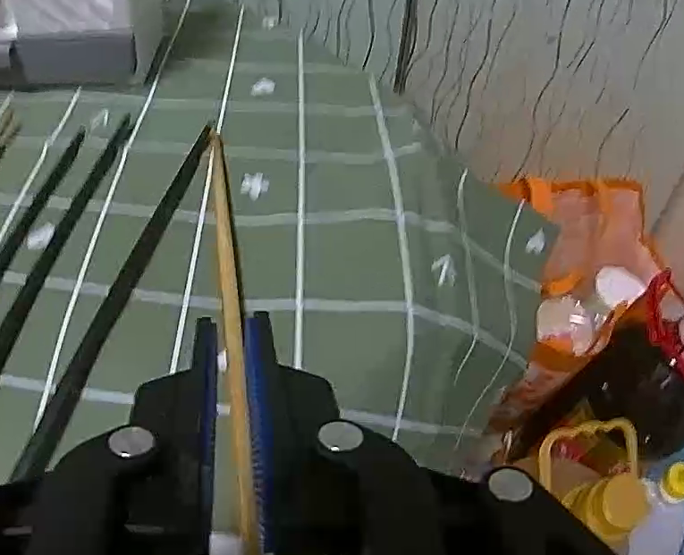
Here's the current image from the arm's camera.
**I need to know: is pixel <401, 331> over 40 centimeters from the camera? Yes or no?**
no

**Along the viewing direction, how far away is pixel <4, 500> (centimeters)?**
The z-distance from the camera to pixel <4, 500> is 6.6 centimeters.

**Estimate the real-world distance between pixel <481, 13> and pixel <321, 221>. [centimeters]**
Straight-line distance, pixel <481, 13> to pixel <321, 221>: 43.2 centimeters.

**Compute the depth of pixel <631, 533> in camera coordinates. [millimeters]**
Pixel <631, 533> sits 309 millimeters from the camera.

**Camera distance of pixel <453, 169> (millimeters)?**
From where the picture was taken, pixel <453, 169> is about 301 millimeters away.

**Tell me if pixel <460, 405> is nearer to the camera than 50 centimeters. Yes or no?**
yes

